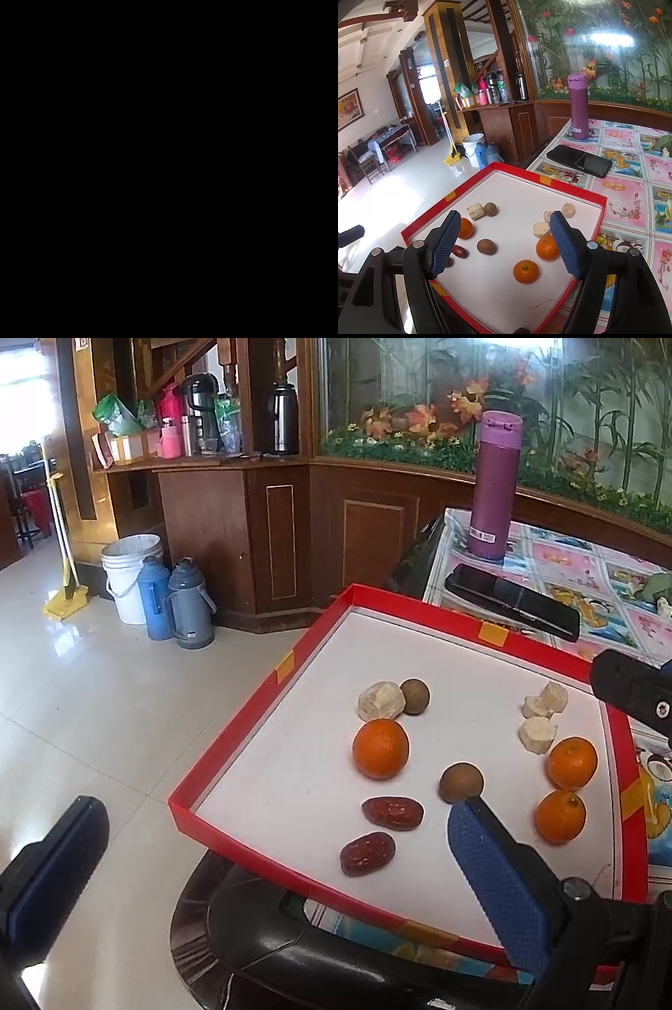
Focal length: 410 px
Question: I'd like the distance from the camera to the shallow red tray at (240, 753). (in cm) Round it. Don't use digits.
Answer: Twenty-four centimetres.

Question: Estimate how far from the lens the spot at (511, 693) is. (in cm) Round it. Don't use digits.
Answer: Thirty-two centimetres.

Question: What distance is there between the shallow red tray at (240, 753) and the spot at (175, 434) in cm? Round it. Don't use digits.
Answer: One hundred seventy centimetres.

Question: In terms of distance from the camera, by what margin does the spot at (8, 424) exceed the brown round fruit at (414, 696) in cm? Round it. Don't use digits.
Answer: One hundred ninety-eight centimetres.

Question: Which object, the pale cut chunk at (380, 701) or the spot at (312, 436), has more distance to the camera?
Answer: The spot at (312, 436).

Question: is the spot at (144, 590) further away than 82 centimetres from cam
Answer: Yes.

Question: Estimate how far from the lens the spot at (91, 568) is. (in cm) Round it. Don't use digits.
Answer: One hundred ninety-three centimetres.

